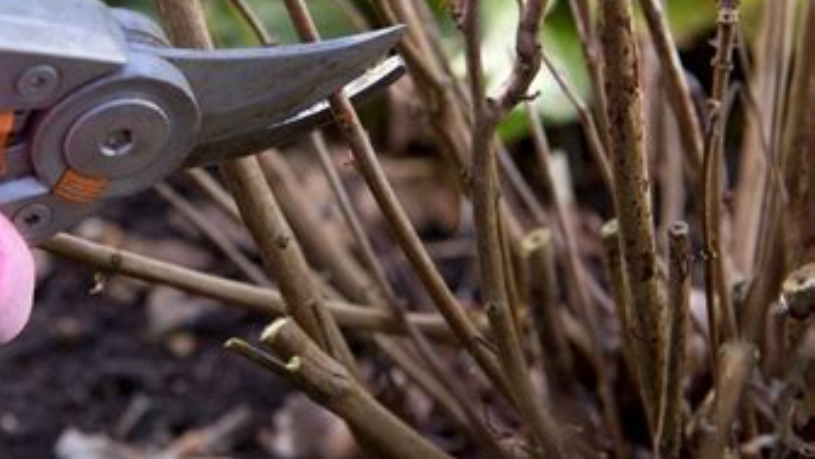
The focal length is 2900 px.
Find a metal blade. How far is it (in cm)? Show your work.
Pixel: (272, 81)
Edge pixels: (197, 103), (399, 40)
Span in the image = √((399 − 197)² + (103 − 40)²) = 212 px
Actual span ≈ 5.3 cm
Distance from the camera = focal length × actual span ÷ span in the image = 2900 × 5.3 ÷ 212 = 72.5 cm
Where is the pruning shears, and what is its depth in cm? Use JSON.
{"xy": [81, 86], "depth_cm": 69.3}
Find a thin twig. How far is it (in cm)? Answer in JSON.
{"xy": [631, 161], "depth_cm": 78.3}
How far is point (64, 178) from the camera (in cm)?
71.3
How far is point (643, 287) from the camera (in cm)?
82.1
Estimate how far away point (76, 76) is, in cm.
68.9
